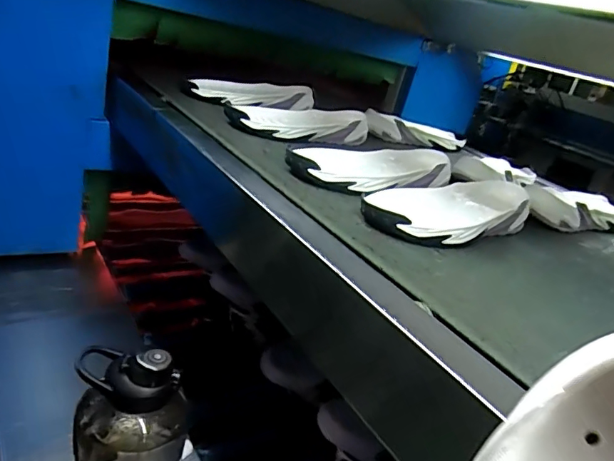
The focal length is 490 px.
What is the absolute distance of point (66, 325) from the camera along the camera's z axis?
28.97 inches

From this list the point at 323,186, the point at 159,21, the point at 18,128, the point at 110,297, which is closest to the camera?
the point at 323,186

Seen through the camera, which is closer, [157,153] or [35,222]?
[157,153]

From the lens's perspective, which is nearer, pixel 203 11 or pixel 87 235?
pixel 203 11

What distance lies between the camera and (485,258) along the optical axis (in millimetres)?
494

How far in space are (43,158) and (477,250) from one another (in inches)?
26.41

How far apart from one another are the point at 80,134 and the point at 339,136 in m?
0.381

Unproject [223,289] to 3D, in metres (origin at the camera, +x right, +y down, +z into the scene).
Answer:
(-0.134, 0.095, 0.783)

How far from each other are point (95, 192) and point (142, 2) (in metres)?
0.365

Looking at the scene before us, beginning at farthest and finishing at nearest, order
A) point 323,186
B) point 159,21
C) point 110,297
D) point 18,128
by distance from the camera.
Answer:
point 110,297
point 18,128
point 159,21
point 323,186

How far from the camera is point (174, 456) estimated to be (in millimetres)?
584

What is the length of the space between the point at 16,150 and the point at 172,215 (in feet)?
1.112

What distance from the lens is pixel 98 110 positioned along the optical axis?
2.249 ft

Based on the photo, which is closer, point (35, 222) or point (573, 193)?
point (573, 193)

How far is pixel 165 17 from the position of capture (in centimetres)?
58.2

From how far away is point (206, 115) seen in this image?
0.637 m

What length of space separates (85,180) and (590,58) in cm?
86.6

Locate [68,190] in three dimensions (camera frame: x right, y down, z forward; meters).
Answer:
(-0.394, -0.067, 0.810)

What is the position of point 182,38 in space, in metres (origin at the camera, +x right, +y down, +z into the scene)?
(-0.164, -0.253, 0.644)

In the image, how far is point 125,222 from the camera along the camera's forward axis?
1.020 m

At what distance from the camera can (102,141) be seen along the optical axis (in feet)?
2.391

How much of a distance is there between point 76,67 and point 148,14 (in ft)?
0.473

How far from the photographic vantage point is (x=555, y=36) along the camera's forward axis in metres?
0.781
